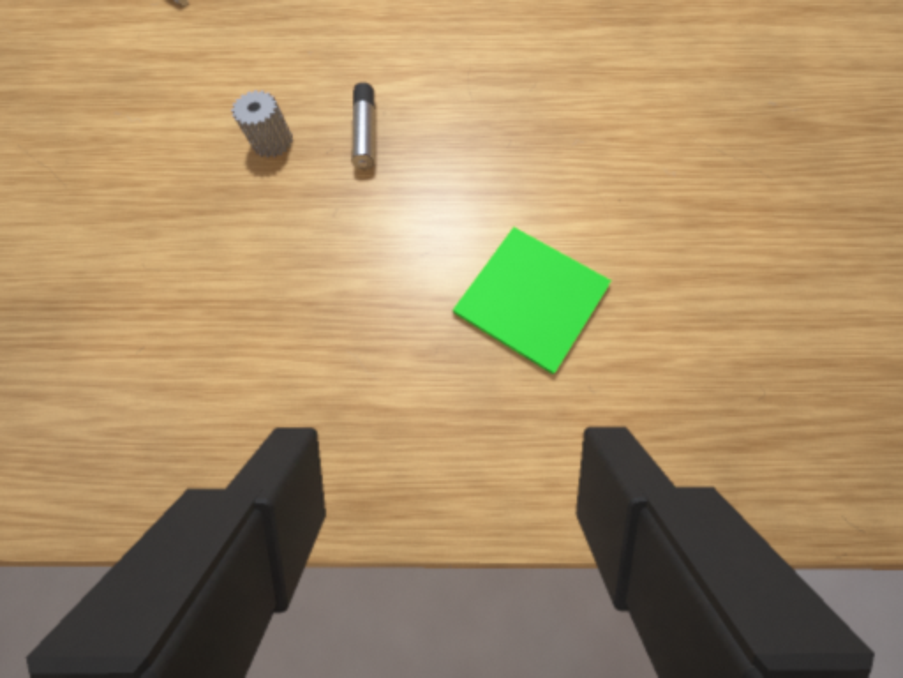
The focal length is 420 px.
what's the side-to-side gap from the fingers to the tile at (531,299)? Right: 1.3 in
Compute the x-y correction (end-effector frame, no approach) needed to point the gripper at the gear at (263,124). Left: 3.2 in and up: 3.8 in
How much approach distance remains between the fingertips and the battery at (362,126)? 4.9 in
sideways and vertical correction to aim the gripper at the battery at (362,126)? Left: 1.6 in and up: 3.8 in
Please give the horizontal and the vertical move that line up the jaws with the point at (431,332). Left: 0.3 in and up: 0.5 in
